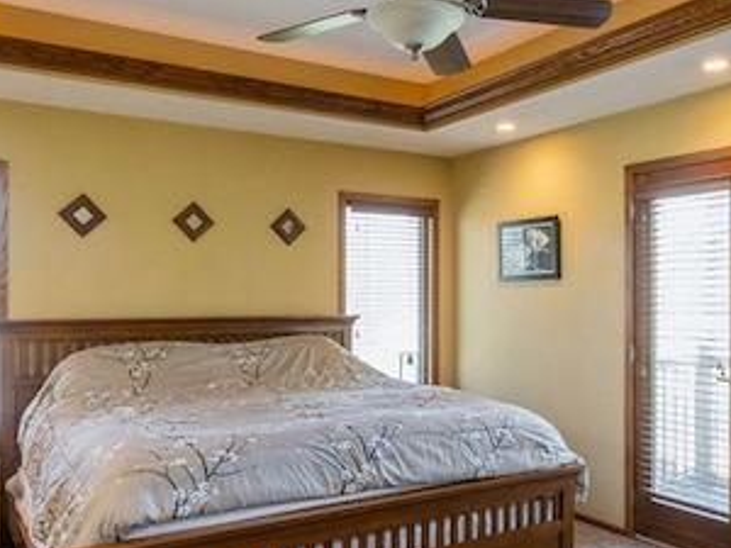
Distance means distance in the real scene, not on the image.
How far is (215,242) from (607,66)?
2706mm

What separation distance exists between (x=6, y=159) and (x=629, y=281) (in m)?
3.64

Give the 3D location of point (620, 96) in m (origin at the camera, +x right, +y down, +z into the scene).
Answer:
(1.42, -0.98, 4.16)

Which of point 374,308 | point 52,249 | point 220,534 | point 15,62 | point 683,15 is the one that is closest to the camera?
point 220,534

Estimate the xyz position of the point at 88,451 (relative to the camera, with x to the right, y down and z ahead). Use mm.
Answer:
(-1014, 666, 2895)

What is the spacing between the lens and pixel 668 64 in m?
3.59

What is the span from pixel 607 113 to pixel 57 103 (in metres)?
3.21

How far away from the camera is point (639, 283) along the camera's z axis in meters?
4.37

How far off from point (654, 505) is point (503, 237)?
215 cm

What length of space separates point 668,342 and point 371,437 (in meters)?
2.06

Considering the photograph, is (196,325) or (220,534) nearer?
(220,534)

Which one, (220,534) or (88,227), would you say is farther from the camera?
(88,227)

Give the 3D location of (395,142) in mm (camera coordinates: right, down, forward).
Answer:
(236, -935, 5531)

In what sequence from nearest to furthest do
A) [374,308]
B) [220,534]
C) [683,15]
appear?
[220,534] → [683,15] → [374,308]

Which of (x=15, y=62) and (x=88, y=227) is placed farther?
(x=88, y=227)

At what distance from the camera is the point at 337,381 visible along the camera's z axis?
4628 mm

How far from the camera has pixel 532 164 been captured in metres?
5.23

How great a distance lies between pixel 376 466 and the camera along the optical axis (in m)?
3.05

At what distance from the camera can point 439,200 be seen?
19.7ft

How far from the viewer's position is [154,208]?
16.2 feet

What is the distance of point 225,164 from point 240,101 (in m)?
0.77

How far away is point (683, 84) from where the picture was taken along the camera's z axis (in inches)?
153

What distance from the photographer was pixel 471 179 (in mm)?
5838
